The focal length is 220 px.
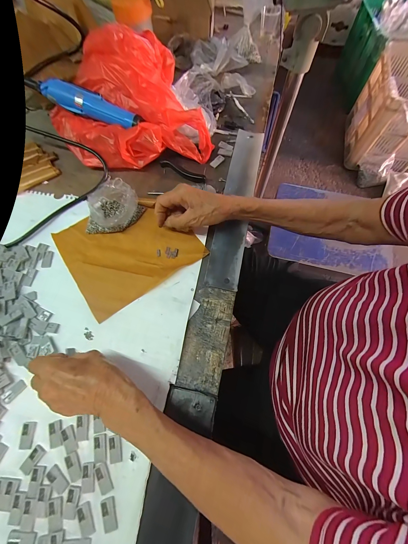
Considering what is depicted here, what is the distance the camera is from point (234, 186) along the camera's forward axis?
0.40 m

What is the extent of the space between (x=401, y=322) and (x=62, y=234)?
1.535 feet

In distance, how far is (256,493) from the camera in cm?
19.3

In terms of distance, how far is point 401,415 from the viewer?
172mm

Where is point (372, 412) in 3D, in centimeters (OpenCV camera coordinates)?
(14.3, 11.9, 18.9)

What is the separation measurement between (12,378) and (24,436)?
0.240ft

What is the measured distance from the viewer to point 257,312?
46.9cm

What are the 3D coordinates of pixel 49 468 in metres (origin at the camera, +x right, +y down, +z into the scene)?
(-0.179, 0.229, 0.259)

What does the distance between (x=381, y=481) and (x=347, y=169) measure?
1539 mm

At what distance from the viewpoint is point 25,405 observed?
285mm

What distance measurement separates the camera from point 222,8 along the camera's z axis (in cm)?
73.2

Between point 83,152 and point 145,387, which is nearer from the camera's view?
point 145,387

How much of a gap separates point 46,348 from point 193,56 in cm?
70.2

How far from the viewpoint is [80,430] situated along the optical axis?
10.72 inches

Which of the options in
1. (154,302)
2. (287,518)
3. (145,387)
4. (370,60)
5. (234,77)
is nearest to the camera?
(287,518)

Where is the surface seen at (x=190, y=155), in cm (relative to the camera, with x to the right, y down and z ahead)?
(-2.5, -22.1, 42.1)

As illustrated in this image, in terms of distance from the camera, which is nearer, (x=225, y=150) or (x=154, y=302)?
(x=154, y=302)

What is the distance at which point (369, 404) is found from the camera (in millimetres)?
193

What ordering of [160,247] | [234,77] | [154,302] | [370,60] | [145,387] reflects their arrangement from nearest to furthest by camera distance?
1. [145,387]
2. [154,302]
3. [160,247]
4. [234,77]
5. [370,60]

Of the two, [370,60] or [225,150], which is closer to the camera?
[225,150]

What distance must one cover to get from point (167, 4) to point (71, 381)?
844mm

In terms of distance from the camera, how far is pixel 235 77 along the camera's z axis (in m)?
0.50

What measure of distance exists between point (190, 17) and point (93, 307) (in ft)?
2.40
